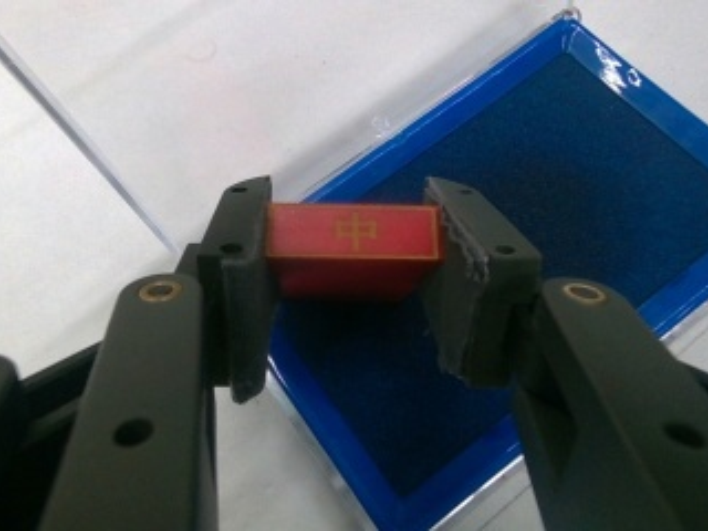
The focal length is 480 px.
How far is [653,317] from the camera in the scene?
0.398ft

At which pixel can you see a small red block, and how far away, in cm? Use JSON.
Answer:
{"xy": [355, 251], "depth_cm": 9.9}

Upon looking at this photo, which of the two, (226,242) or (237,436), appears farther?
(237,436)

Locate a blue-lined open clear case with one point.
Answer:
[578, 191]

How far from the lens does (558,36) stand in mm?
145

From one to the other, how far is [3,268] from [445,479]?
14.6cm

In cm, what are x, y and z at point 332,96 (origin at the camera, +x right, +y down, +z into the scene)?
(-0.7, -5.7, 16.1)

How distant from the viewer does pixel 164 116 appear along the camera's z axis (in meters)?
0.16

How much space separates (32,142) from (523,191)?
0.534 feet

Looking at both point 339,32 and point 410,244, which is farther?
point 339,32

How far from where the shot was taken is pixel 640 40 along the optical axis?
0.17 metres

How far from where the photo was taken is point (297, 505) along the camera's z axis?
0.403 ft

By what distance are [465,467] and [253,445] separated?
0.181 feet

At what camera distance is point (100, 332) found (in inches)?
5.41

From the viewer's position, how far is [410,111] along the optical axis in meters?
0.16

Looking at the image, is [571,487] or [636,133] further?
[636,133]

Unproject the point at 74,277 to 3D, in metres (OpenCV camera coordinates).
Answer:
(-0.088, 0.004, 0.143)

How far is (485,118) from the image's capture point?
5.52 inches

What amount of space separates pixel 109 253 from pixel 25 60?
0.299ft
